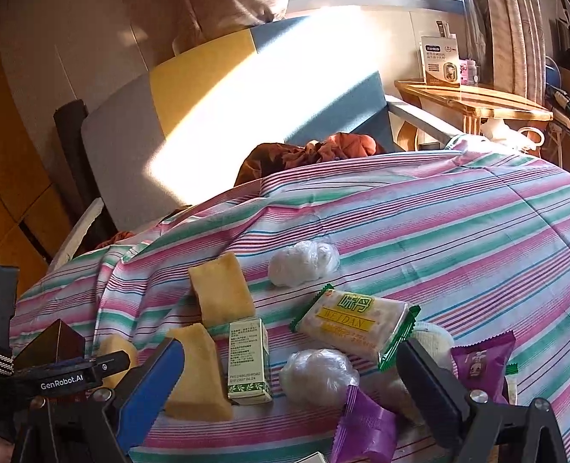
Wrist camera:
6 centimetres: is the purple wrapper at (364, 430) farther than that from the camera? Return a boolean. true
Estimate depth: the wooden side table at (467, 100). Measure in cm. 63.2 centimetres
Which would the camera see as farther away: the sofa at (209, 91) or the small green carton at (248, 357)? the sofa
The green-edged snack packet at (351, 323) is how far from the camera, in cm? 19.2 centimetres
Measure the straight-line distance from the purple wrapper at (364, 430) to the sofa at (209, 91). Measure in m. 0.914 metres
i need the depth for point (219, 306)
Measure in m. 0.248 metres
